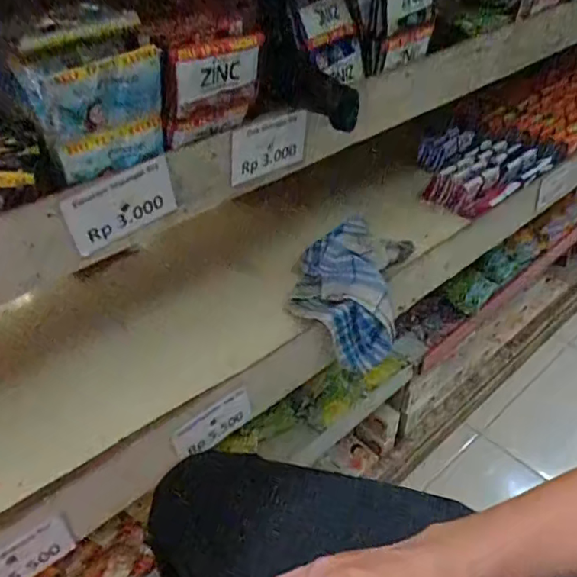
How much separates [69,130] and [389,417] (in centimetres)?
80.5

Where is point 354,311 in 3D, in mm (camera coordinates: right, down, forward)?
(83, 29, 675)

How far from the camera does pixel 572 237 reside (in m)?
1.249

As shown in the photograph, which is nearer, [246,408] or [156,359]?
[246,408]

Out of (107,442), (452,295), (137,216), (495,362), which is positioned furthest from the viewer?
(495,362)

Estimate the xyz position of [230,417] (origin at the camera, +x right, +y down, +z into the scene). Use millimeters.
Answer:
(-66, 147, 616)

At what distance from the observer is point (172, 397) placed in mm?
812

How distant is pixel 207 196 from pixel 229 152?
0.048 m

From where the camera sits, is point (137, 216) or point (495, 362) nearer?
point (137, 216)

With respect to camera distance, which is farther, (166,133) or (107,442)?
(107,442)

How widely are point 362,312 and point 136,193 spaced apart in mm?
324

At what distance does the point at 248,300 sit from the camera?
80.2 centimetres

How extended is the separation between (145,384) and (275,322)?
0.214 meters

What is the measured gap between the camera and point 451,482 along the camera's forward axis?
120.4 cm

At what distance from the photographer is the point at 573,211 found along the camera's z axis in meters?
1.194

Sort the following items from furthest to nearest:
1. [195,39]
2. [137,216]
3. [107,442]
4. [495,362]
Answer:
[495,362]
[107,442]
[137,216]
[195,39]

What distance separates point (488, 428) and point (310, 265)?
2.577 ft

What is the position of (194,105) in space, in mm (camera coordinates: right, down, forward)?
(-79, -154, 452)

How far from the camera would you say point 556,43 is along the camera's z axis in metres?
0.910

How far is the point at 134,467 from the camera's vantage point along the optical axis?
561 millimetres

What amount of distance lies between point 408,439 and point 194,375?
51.3 centimetres

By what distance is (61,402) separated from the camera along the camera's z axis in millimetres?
749

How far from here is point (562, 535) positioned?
0.359m
